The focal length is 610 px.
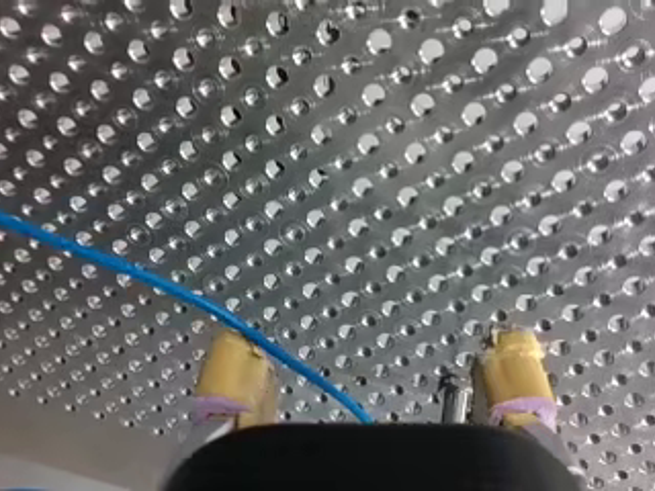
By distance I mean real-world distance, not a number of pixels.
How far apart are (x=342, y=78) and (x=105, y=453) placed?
300 mm

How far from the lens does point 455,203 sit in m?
0.26

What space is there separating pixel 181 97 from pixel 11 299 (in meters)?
0.17

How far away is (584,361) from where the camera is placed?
0.905ft

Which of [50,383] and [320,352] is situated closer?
[320,352]

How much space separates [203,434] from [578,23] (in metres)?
0.18

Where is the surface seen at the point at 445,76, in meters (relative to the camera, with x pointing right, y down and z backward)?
(0.044, -0.063, -0.232)

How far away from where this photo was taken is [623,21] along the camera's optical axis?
0.676 ft

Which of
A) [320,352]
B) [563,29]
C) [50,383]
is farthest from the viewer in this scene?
[50,383]

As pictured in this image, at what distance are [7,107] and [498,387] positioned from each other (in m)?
0.27

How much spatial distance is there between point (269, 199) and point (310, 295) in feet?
0.17

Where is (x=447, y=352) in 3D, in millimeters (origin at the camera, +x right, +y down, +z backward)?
(58, 52, -295)

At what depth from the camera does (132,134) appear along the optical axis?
11.14 inches

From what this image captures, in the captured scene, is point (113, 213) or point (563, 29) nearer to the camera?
point (563, 29)

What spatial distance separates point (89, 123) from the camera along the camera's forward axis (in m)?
0.29

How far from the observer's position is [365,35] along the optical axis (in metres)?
0.23

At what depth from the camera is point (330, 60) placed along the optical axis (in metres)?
0.24

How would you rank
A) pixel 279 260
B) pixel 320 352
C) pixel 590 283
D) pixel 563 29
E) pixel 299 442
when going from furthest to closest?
pixel 320 352
pixel 279 260
pixel 590 283
pixel 563 29
pixel 299 442

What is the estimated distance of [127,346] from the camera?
1.159 feet

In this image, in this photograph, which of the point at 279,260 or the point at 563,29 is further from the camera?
the point at 279,260

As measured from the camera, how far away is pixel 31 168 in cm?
30.8

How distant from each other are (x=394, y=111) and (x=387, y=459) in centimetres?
18.5

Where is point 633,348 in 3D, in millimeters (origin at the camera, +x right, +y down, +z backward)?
(136, 46, -265)
